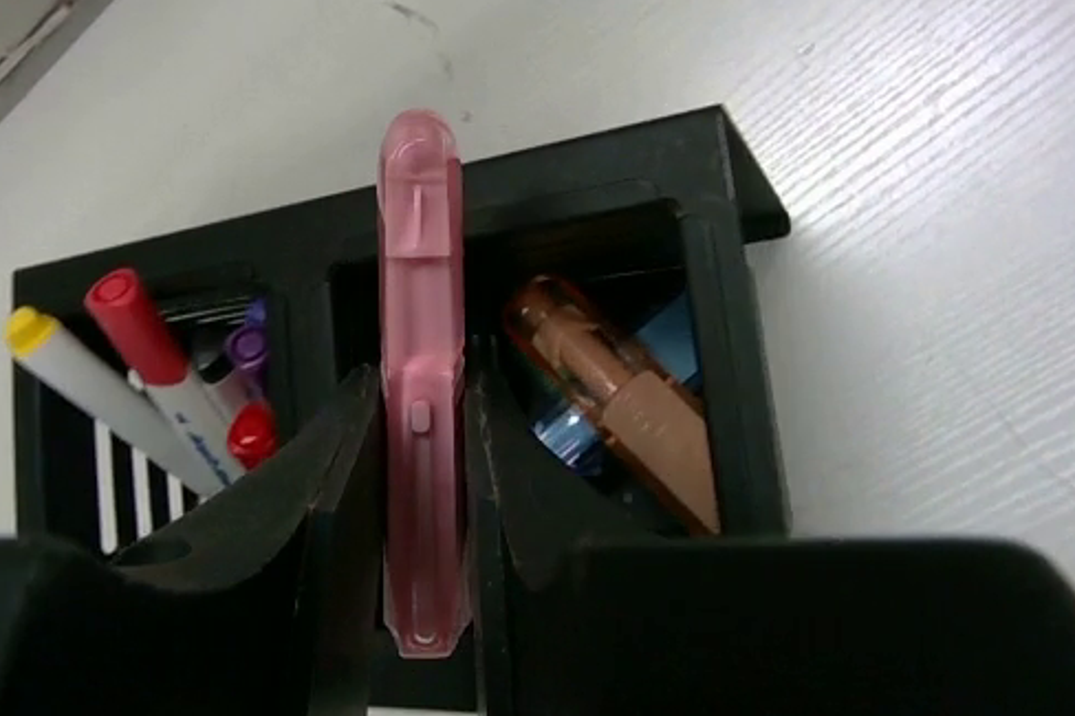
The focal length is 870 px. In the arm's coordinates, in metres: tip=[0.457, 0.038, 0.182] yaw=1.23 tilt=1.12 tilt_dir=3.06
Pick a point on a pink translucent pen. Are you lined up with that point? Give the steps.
Pink translucent pen: pixel (419, 166)
Going straight down, the gripper lands at: (594, 396)
Gap right in the image ≈ 0.007 m, ignoring height (the point only appears left of the landing spot because of the viewpoint)
Gap up in the image ≈ 0.033 m
Image right, in the arm's axes = (cos(yaw), sin(yaw)) = (cos(1.23), sin(1.23)) = (0.334, 0.942)
Image up, in the arm's axes = (-sin(yaw), cos(yaw)) = (-0.942, 0.334)
Move = gap right * image right + gap up * image up = 0.007 * (0.334, 0.942) + 0.033 * (-0.942, 0.334) = (-0.029, 0.018) m
Goal = tip + move = (0.457, 0.038) + (-0.029, 0.018) = (0.428, 0.056) m
Length of the move = sqrt((-0.029)^2 + 0.018^2) = 0.034 m
Lined up (within 0.02 m)? 0.034 >= 0.02, so no
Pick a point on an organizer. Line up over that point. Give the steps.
Organizer: pixel (644, 214)
Going straight down, the gripper lands at: (594, 396)
Gap right in the image ≈ 0.030 m
Gap up in the image ≈ 0.032 m
Image right, in the arm's axes = (cos(yaw), sin(yaw)) = (cos(1.23), sin(1.23)) = (0.334, 0.942)
Image up, in the arm's axes = (-sin(yaw), cos(yaw)) = (-0.942, 0.334)
Move = gap right * image right + gap up * image up = 0.030 * (0.334, 0.942) + 0.032 * (-0.942, 0.334) = (-0.020, 0.039) m
Goal = tip + move = (0.457, 0.038) + (-0.020, 0.039) = (0.437, 0.077) m
Length of the move = sqrt((-0.020)^2 + 0.039^2) = 0.044 m
Lined up to begin with (within 0.02 m)? 0.044 >= 0.02, so no
